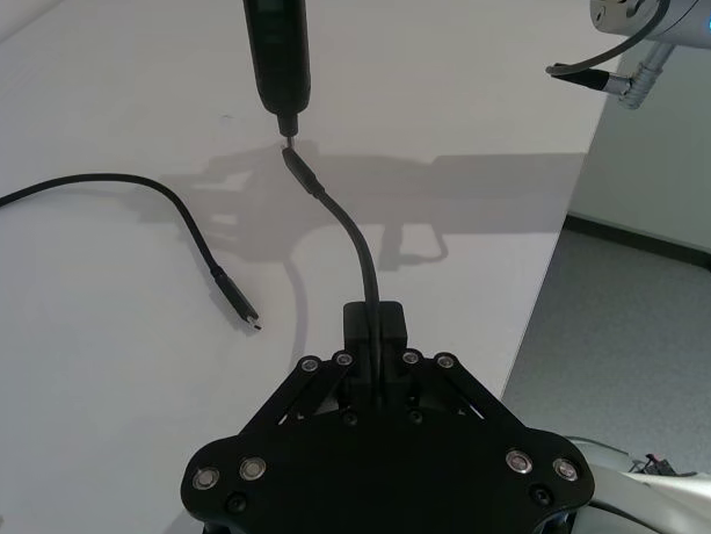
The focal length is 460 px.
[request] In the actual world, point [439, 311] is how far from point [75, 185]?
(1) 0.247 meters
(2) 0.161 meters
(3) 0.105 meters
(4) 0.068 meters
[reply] (1)
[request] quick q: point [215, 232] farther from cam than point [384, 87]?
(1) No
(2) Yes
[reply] (1)
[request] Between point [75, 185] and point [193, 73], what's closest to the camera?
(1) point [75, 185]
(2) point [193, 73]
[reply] (1)
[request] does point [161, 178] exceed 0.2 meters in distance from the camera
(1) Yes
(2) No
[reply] (1)
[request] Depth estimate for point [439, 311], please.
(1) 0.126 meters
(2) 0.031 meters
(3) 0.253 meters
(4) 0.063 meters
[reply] (3)
